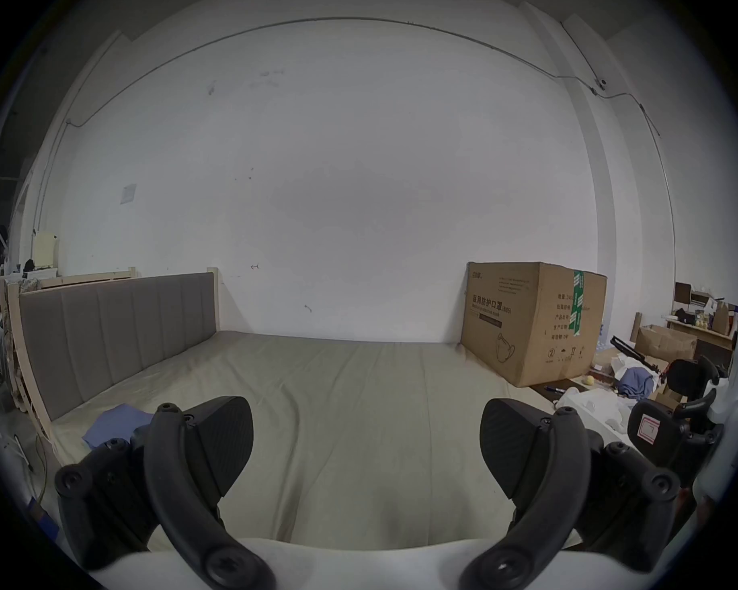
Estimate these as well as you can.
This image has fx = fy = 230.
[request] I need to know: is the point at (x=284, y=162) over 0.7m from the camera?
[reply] yes
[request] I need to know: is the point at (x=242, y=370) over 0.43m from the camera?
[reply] yes
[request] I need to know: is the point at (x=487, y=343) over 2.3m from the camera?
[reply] no
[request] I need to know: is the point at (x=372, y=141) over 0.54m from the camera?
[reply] yes
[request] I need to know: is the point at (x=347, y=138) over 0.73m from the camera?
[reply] yes
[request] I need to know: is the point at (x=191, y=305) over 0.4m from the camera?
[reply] yes
